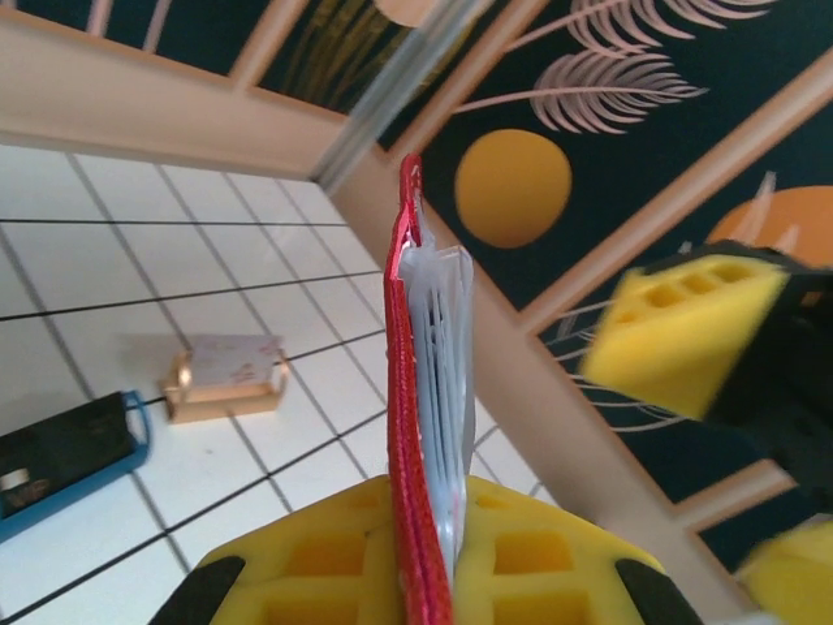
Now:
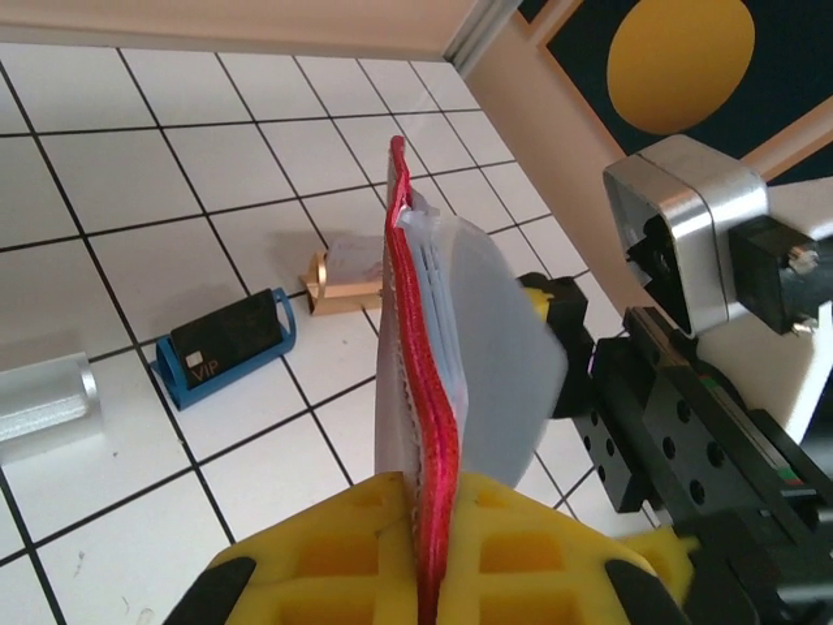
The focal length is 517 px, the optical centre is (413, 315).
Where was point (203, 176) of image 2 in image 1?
[45, 274]
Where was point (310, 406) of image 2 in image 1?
[166, 530]
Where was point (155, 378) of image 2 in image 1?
out of view
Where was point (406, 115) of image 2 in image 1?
[275, 225]
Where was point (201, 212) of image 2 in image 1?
[36, 312]
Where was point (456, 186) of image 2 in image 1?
[327, 293]
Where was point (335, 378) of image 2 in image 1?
[196, 493]
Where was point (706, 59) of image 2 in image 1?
[535, 188]
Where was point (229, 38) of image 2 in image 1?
[87, 142]
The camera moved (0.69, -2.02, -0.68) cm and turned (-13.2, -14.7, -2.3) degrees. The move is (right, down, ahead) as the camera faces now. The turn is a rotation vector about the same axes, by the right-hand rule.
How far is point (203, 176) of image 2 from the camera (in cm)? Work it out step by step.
Match in image 1: (45, 274)
Lens distortion: small
Corrected for the turn = (45, 274) rotated by (13.2, 14.7, 2.3) degrees = (210, 152)
Parallax in y = 152 − 176 = -24 px
Pixels from centre = 152 − 315 = -163 px
Depth = (focal length × move down − pixels from centre × move ahead) / parallax = (517 × (-2.02) − (-163) × (-0.68)) / (-24) = (-1044.34 − 110.84) / (-24) = -1155.18 / (-24) = 48.1 cm
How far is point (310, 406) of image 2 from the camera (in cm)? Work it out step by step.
Match in image 1: (166, 530)
Lens distortion: small
Corrected for the turn = (166, 530) rotated by (13.2, 14.7, 2.3) degrees = (319, 383)
Parallax in y = 383 − 406 = -23 px
Pixels from centre = 383 − 315 = 68 px
Depth = (focal length × move down − pixels from centre × move ahead) / parallax = (517 × (-2.02) − 68 × (-0.68)) / (-23) = (-1044.34 − (-46.24)) / (-23) = -998.1 / (-23) = 43.4 cm
